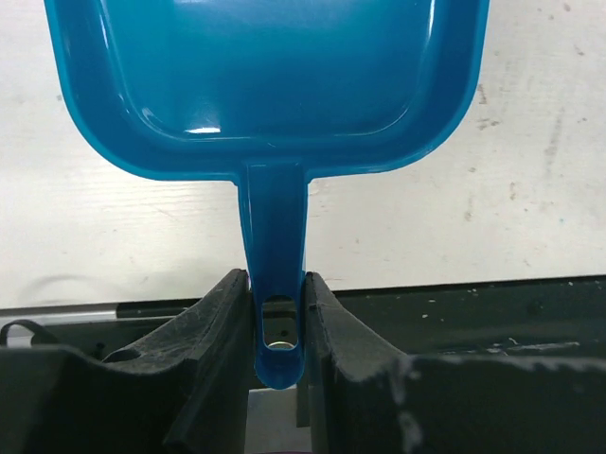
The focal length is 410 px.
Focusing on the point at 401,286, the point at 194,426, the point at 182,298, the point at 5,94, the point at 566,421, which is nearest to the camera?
the point at 566,421

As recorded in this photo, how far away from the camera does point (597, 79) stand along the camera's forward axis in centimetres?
29.1

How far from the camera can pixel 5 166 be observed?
0.854 ft

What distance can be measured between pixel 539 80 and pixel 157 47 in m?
0.266

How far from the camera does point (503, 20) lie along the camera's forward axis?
0.878 feet

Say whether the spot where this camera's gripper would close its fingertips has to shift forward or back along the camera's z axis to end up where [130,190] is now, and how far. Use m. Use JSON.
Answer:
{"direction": "forward", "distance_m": 0.128}

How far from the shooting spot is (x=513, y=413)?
0.103 ft

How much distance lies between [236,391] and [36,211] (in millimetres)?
237

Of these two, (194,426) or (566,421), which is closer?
(566,421)

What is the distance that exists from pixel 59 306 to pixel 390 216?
259mm

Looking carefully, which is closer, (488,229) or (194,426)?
(194,426)

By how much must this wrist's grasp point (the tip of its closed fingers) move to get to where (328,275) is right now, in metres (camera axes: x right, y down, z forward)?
(0.029, 0.019, 0.172)

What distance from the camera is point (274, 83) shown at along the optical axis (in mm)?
130

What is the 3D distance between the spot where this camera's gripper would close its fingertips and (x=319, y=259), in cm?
16.7

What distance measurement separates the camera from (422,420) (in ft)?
0.101

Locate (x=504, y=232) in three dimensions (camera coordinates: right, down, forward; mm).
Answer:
(159, 4, 326)

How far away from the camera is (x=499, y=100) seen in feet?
0.943

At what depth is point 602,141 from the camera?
1.012ft

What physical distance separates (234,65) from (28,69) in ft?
0.622

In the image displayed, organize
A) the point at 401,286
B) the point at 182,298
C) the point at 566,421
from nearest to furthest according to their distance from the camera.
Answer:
the point at 566,421, the point at 182,298, the point at 401,286

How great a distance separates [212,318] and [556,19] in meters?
0.302

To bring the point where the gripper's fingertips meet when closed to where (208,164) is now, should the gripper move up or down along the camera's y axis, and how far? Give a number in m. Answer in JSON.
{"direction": "up", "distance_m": 0.038}

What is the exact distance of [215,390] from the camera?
84mm

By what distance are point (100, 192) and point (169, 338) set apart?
226 mm

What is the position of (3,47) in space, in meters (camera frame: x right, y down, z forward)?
(-0.177, -0.106, 0.236)

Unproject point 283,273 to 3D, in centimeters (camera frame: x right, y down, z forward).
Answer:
(-0.6, 1.5, 12.8)
